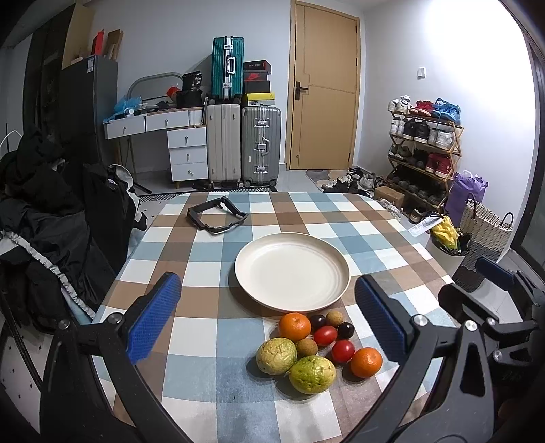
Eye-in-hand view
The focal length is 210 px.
Can you see the cream plate? Yes.
How far into the scene is pixel [375, 232], counting from the camera? Tell me briefly. 496 mm from the camera.
